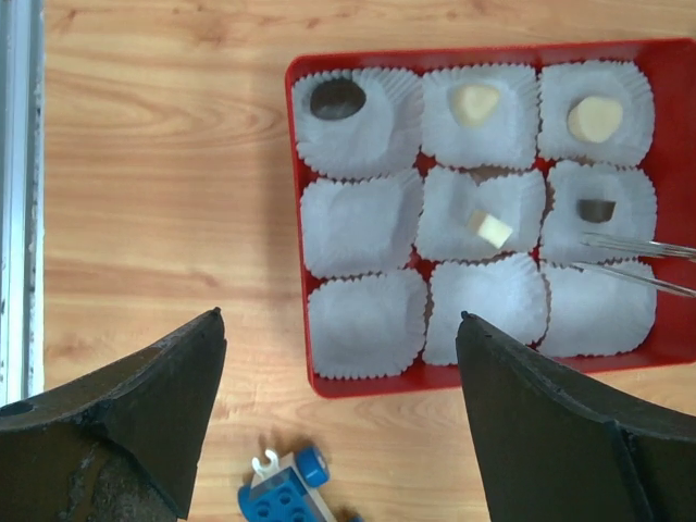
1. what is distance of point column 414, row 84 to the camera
approximately 30.7 cm
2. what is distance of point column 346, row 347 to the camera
approximately 31.5 cm
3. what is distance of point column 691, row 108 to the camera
approximately 28.8 cm
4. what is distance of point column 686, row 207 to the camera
approximately 29.9 cm
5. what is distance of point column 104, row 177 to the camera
approximately 31.7 cm
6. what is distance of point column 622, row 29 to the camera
approximately 33.5 cm
